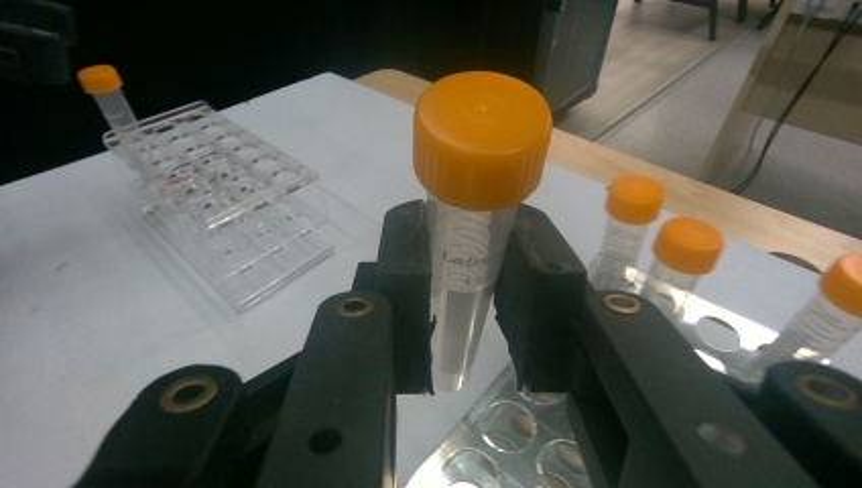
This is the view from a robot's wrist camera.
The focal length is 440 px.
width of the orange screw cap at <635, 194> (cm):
2
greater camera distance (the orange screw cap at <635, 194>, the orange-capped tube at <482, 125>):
orange screw cap
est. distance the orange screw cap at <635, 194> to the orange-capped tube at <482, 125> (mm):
141
